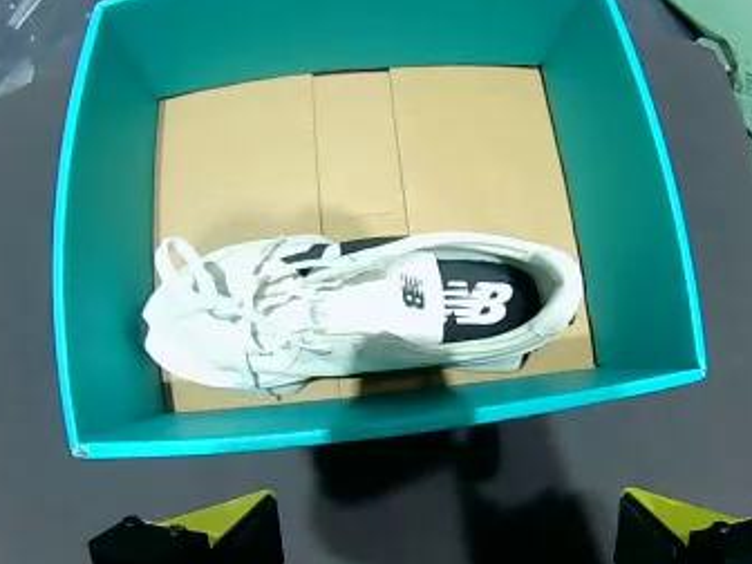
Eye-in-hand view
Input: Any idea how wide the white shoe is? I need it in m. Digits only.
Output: 0.074
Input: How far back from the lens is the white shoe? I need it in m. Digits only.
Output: 0.262
